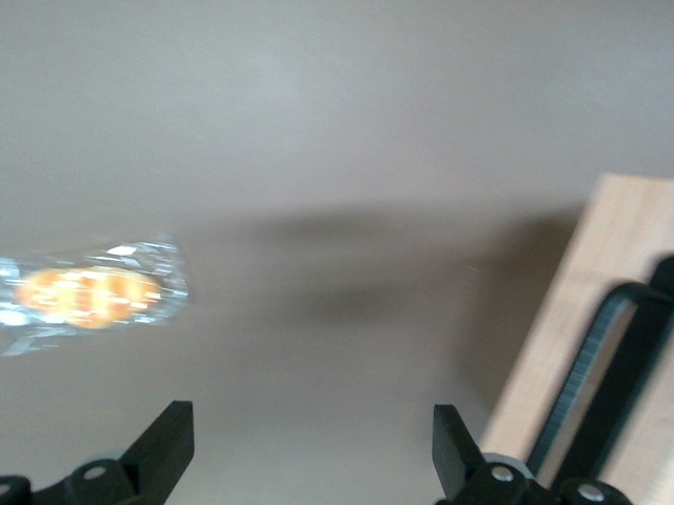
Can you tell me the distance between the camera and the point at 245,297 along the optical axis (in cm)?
45.2

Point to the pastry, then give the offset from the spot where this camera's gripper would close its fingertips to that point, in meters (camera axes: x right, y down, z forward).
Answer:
(91, 296), offset (-0.233, -0.015, 0.236)

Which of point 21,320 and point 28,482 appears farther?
point 21,320

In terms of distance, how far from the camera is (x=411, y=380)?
0.504m

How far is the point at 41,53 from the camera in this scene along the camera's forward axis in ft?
1.220

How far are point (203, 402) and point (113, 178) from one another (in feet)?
0.882

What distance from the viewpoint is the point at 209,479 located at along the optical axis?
0.509 m

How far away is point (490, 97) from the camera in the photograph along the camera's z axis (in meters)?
0.425

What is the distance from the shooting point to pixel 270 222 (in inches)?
17.09

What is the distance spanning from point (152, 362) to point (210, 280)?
11.9 centimetres

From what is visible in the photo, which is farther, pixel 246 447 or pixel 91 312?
pixel 246 447

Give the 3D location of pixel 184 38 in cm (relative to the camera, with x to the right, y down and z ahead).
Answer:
(-14.6, -20.7, 38.1)

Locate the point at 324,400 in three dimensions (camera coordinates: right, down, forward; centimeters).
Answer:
(-1.8, 17.3, 49.8)

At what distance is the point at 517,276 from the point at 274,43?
36.8 cm

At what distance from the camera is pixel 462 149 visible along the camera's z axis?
43.7cm

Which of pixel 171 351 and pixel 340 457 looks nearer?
pixel 171 351

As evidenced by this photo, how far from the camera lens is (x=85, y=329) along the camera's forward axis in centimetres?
43.4

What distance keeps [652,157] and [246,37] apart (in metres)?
0.461
